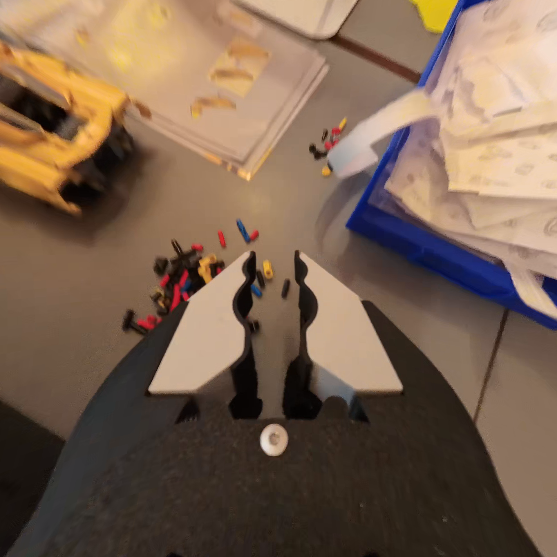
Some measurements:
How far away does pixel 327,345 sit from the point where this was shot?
75 mm
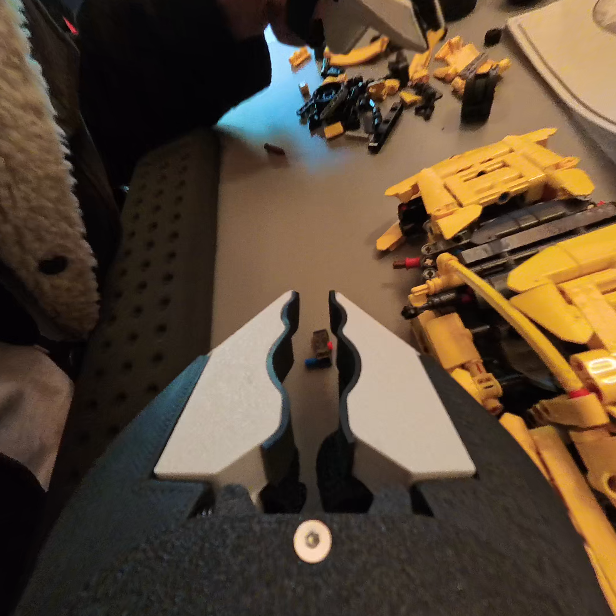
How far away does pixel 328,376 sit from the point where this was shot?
182 mm
